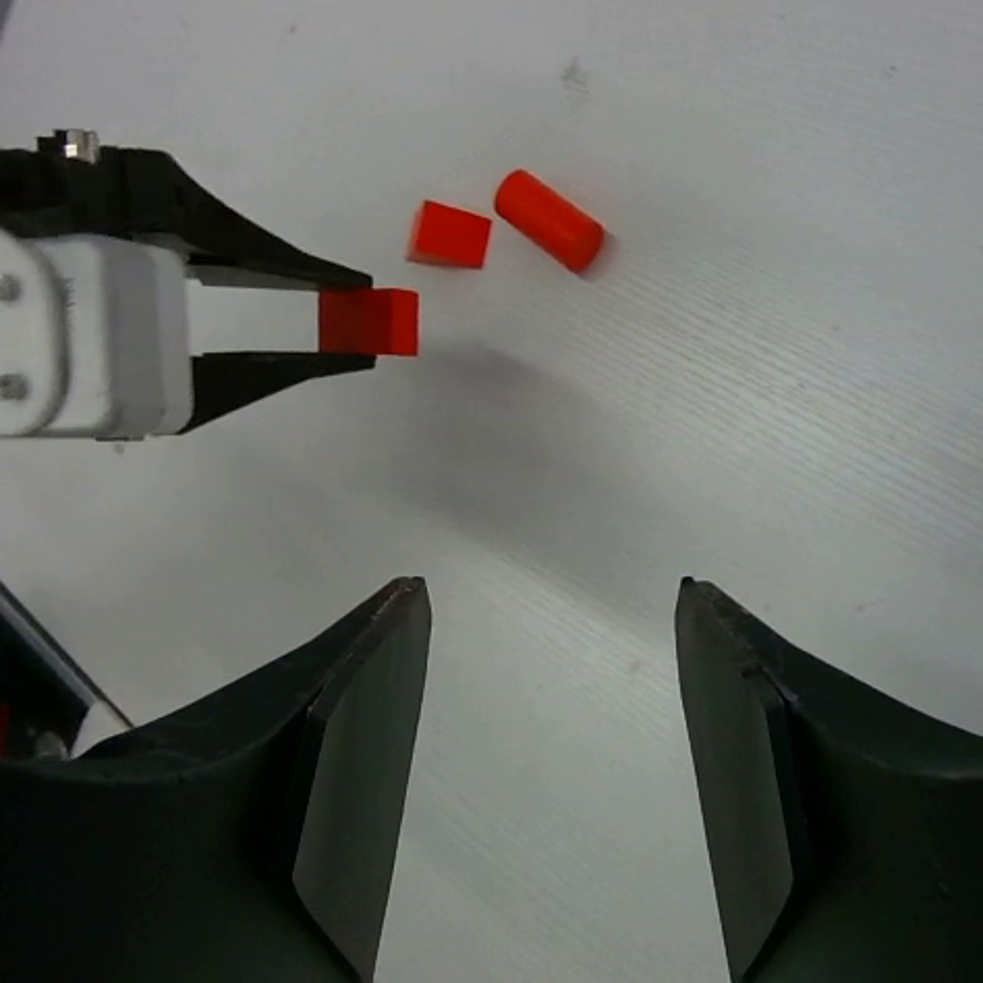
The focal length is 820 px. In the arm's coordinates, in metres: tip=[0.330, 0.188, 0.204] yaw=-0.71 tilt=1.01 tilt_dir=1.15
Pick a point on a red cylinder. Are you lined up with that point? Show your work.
Red cylinder: pixel (529, 206)
Where the gripper would land, going straight down: (768, 570)
Offset right in the picture ≈ -0.095 m
Offset up in the picture ≈ 0.162 m
Picture right, in the arm's axes = (cos(yaw), sin(yaw)) = (cos(-0.71), sin(-0.71)) = (0.758, -0.652)
Picture up, in the arm's axes = (-sin(yaw), cos(yaw)) = (0.652, 0.758)
Move = offset right * picture right + offset up * picture up = -0.095 * (0.758, -0.652) + 0.162 * (0.652, 0.758) = (0.034, 0.185) m
New position = tip + move = (0.330, 0.188) + (0.034, 0.185) = (0.364, 0.373) m
Length of the move = sqrt(0.034^2 + 0.185^2) = 0.188 m
Lined up (within 0.02 m)? 0.188 >= 0.02, so no
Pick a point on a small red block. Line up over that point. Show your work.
Small red block: pixel (453, 235)
Where the gripper would land, going straight down: (768, 570)
Offset right in the picture ≈ -0.141 m
Offset up in the picture ≈ 0.161 m
Picture right, in the arm's axes = (cos(yaw), sin(yaw)) = (cos(-0.71), sin(-0.71)) = (0.758, -0.652)
Picture up, in the arm's axes = (-sin(yaw), cos(yaw)) = (0.652, 0.758)
Move = offset right * picture right + offset up * picture up = -0.141 * (0.758, -0.652) + 0.161 * (0.652, 0.758) = (-0.002, 0.214) m
New position = tip + move = (0.330, 0.188) + (-0.002, 0.214) = (0.328, 0.402) m
Length of the move = sqrt((-0.002)^2 + 0.214^2) = 0.214 m
Lined up already (within 0.02 m)? 0.214 >= 0.02, so no
